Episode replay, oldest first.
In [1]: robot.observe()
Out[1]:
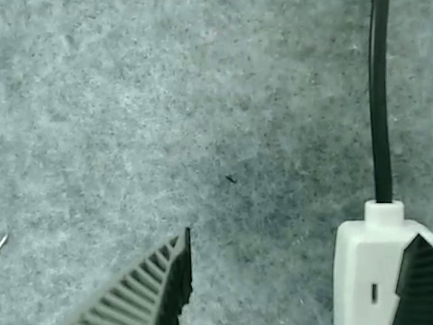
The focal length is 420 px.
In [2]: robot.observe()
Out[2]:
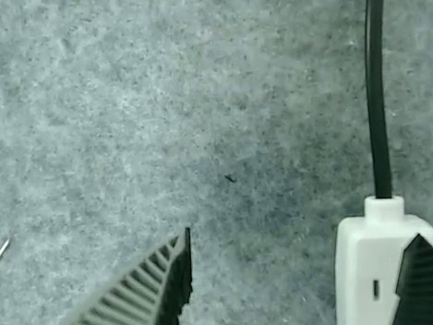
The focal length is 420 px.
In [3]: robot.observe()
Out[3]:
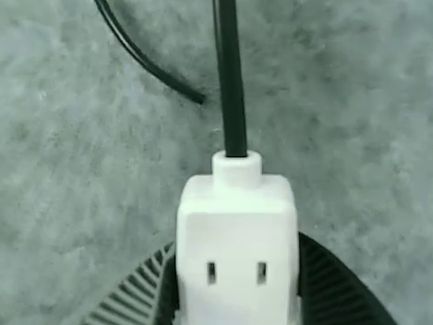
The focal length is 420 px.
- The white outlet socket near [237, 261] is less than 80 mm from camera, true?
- No.
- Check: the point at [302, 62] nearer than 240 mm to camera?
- Yes.
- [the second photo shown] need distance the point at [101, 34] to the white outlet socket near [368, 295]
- Roughly 127 mm.
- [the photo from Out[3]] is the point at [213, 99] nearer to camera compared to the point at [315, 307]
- No.
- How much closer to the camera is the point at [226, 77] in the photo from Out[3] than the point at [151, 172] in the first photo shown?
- 51 mm.
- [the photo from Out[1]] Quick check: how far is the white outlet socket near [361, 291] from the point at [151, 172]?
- Roughly 81 mm.
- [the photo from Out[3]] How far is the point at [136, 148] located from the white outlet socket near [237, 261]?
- Roughly 59 mm.
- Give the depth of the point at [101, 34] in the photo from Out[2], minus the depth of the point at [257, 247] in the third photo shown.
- 56 mm.
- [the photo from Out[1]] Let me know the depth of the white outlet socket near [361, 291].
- Roughly 123 mm.
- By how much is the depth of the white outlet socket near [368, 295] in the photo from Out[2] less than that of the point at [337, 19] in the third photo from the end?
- 28 mm.
